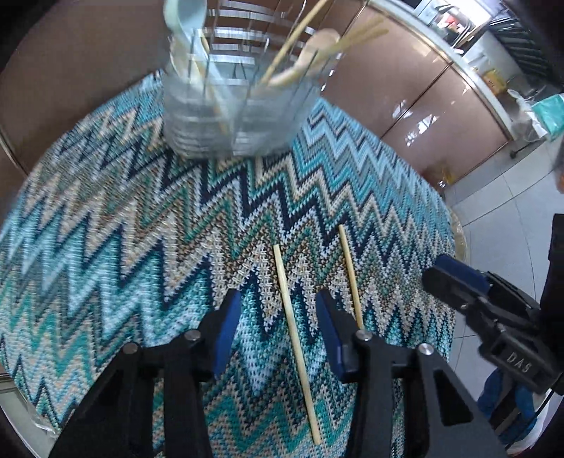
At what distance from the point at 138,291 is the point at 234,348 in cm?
8.9

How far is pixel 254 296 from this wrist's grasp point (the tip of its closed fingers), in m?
0.049

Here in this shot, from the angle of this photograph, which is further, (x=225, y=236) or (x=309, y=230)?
(x=309, y=230)

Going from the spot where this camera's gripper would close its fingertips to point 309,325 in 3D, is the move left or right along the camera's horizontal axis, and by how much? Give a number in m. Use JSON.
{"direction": "right", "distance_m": 0.027}

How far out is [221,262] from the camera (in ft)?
0.571

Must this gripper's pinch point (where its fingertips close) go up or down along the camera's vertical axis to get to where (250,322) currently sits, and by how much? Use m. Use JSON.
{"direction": "down", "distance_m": 0.033}

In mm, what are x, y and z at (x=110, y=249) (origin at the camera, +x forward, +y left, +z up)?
(143, 143, -10)

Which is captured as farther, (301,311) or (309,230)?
(309,230)

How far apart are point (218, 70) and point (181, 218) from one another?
0.126 metres

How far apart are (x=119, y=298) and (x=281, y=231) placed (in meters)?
0.157

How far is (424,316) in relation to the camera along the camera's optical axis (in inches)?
8.83

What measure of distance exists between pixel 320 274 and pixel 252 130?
0.483 ft

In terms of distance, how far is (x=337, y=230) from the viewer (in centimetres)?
22.6

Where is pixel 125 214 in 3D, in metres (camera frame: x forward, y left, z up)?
(0.157, 0.137, 0.021)

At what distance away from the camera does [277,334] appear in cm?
16.7

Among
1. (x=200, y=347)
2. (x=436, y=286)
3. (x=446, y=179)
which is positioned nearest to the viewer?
(x=200, y=347)

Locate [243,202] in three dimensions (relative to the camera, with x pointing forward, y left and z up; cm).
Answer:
(20.1, 3.3, 3.3)

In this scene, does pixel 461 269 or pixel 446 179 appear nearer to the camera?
pixel 461 269

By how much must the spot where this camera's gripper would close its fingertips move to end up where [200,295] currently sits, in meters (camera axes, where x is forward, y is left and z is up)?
(0.028, 0.062, -0.011)

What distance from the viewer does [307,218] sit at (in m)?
0.218

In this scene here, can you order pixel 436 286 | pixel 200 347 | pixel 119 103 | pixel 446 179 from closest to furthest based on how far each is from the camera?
pixel 200 347 → pixel 436 286 → pixel 119 103 → pixel 446 179

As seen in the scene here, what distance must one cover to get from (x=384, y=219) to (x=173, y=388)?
0.926ft

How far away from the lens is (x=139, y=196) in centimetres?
16.7

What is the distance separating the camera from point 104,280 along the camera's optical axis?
5.21 inches

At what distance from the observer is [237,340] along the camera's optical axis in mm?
155

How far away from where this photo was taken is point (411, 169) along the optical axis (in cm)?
34.8

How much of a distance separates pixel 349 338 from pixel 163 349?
77 mm
